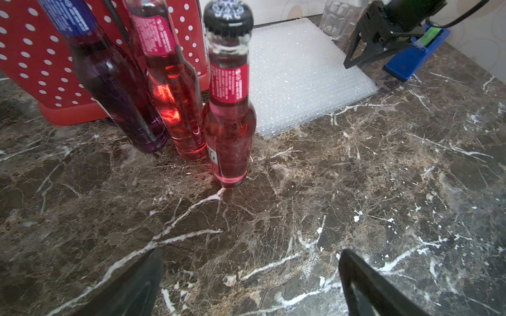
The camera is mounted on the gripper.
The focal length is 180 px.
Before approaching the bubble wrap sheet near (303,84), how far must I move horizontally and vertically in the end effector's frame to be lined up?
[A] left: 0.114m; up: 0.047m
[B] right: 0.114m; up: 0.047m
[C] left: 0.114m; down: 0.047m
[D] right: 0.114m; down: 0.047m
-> B
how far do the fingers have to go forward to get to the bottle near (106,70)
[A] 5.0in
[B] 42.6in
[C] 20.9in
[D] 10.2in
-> A
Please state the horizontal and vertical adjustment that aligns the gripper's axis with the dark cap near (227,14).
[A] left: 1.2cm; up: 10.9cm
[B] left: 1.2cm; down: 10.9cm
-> A
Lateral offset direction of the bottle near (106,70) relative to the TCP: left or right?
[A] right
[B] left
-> B
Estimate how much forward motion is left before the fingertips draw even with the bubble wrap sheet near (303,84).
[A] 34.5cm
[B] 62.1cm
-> A
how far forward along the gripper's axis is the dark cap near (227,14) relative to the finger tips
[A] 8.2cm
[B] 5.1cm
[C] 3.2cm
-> B
